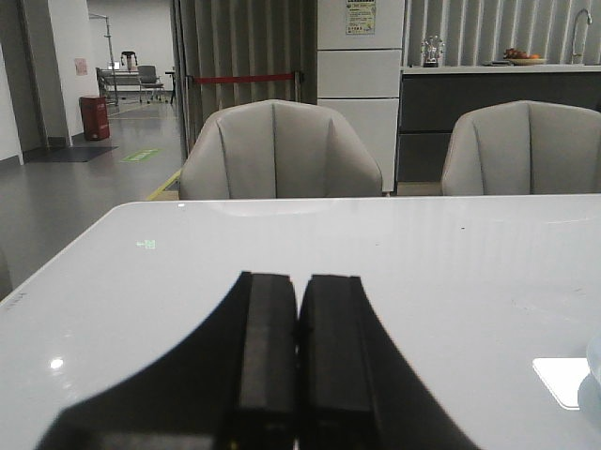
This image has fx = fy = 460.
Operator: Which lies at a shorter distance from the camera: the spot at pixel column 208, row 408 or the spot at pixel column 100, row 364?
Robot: the spot at pixel column 208, row 408
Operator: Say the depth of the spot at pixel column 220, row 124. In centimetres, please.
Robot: 120.4 cm
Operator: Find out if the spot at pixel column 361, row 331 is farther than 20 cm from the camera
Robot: no
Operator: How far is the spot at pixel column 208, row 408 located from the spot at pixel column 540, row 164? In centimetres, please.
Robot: 122.7 cm
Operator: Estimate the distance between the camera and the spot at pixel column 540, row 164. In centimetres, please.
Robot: 113.3 cm
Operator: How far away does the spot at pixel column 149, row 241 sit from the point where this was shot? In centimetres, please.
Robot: 73.4 cm
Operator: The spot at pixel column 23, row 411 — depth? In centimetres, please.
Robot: 38.1 cm
